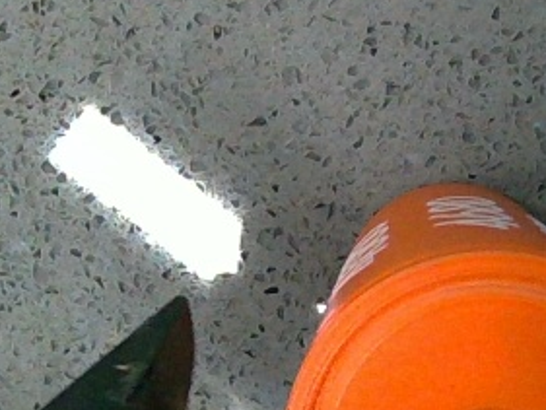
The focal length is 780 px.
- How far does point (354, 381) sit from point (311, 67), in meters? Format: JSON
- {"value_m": 0.089}
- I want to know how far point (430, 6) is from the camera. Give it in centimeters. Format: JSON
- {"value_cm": 15.3}
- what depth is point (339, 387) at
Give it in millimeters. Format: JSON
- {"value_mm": 83}
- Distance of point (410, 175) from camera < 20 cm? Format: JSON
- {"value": true}
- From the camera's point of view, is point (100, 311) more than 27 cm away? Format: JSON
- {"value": false}
